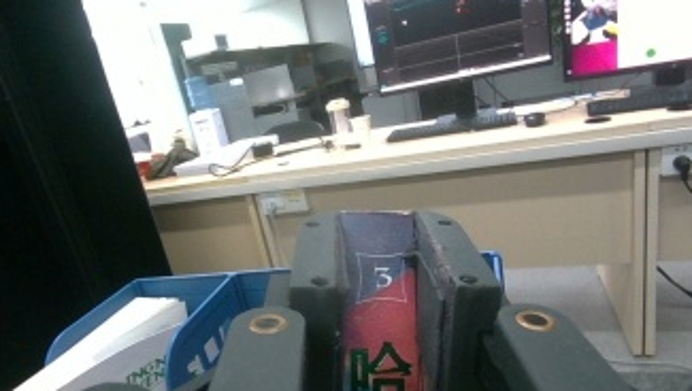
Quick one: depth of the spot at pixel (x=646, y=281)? About 1.38m.
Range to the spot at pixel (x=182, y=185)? About 1.66m.
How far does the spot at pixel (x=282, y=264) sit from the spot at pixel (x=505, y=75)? About 1.14m.
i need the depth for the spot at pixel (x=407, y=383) About 0.09m.
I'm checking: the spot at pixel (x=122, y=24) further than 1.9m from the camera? Yes.
